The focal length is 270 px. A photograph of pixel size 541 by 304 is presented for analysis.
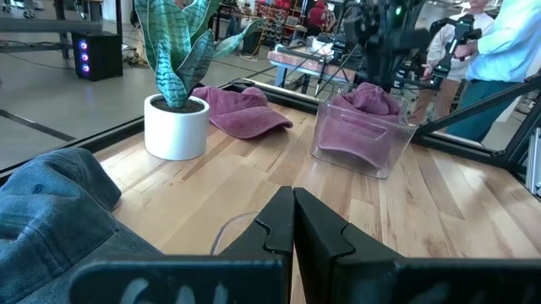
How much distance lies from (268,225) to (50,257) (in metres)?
0.201

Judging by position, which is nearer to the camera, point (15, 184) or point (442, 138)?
point (15, 184)

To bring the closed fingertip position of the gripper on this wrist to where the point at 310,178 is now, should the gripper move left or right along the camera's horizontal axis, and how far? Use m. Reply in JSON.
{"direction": "right", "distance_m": 0.052}

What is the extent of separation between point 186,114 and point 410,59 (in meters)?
0.422

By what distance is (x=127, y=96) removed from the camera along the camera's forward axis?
2.992m

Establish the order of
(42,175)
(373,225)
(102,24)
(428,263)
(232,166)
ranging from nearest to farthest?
(428,263) < (42,175) < (373,225) < (232,166) < (102,24)

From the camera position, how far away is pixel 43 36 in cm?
347.1

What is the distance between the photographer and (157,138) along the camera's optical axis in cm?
40.6

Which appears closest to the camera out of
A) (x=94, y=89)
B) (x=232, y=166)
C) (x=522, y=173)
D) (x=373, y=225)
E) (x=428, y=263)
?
(x=428, y=263)

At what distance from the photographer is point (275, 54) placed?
1810 mm

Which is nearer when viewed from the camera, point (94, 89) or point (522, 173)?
point (522, 173)

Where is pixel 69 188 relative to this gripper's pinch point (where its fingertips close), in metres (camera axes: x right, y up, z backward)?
(-0.178, -0.009, -0.115)

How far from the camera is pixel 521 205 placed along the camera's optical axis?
507 mm

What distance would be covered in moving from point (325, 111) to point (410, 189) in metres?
0.206

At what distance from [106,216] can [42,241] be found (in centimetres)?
5.3

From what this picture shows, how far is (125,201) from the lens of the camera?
325mm

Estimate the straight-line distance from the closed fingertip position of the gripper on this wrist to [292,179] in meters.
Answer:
0.331

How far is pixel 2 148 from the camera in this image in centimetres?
181.1

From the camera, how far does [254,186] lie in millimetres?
402

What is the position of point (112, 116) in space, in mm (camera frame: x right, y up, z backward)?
(-1486, 359, -2512)

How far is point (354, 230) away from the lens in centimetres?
7.1

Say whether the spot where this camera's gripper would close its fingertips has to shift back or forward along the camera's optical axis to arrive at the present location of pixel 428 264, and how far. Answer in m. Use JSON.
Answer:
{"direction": "back", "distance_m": 0.074}

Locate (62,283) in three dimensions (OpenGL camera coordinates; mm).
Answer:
(-146, -89, -187)

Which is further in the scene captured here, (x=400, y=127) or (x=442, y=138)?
(x=442, y=138)

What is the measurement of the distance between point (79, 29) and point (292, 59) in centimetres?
276.1

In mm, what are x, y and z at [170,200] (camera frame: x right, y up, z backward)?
(-128, -57, -341)

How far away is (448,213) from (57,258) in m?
0.500
